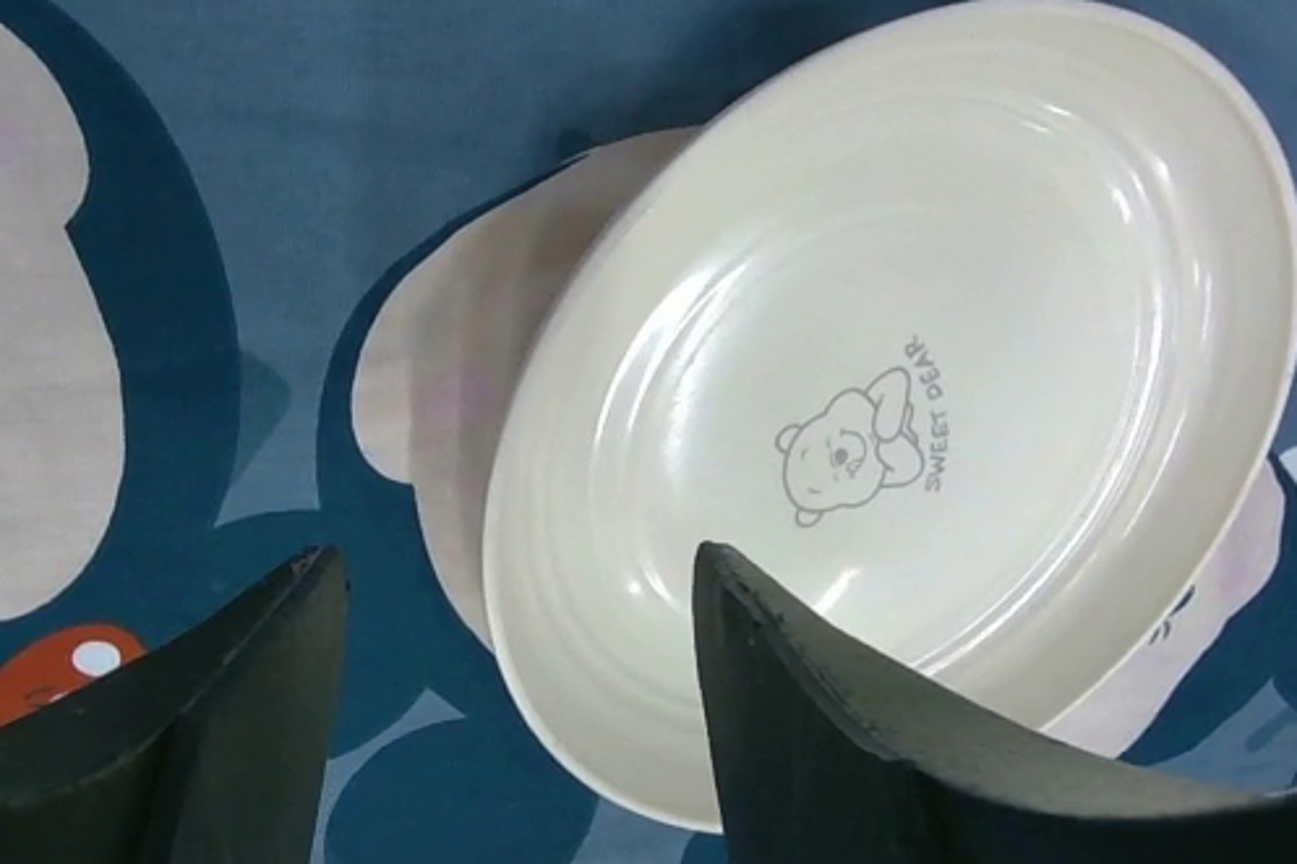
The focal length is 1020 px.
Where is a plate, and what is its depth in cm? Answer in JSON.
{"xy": [940, 332], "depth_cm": 23.1}
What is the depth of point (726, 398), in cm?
22.3
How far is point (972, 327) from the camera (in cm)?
23.3
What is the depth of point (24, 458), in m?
0.188
